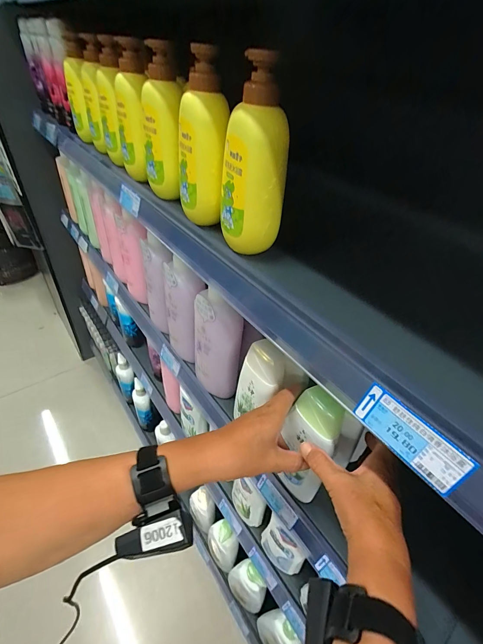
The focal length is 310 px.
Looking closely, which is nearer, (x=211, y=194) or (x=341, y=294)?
(x=341, y=294)

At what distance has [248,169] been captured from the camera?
1.029 feet

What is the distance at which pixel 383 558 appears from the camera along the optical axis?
25.2 centimetres

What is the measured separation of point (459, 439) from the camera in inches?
8.88

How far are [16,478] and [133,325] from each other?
2.500 feet

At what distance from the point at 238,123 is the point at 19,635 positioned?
134.6 cm

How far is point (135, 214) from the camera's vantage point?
21.63 inches

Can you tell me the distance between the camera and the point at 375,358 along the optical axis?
272mm

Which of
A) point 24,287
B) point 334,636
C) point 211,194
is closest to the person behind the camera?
point 334,636

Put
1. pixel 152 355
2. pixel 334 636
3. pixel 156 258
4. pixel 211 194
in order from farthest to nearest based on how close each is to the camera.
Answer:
pixel 152 355 > pixel 156 258 > pixel 211 194 > pixel 334 636

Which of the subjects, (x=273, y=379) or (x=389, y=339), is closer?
(x=389, y=339)

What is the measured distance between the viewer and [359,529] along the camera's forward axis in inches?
10.80

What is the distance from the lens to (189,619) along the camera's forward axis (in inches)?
36.10

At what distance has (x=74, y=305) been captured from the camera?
5.418 feet

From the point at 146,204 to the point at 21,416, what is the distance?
5.533ft

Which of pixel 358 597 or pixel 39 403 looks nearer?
pixel 358 597

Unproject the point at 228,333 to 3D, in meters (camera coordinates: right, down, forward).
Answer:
(-0.022, 0.019, 0.513)

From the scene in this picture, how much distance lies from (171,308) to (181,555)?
86.2 cm

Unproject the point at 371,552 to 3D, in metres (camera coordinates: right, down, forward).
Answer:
(0.107, 0.190, 0.255)

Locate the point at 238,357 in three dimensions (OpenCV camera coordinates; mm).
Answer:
(-6, 62, 543)

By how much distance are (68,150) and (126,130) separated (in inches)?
15.92

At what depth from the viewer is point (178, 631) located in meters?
0.907

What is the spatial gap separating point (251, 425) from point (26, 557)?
0.231 m
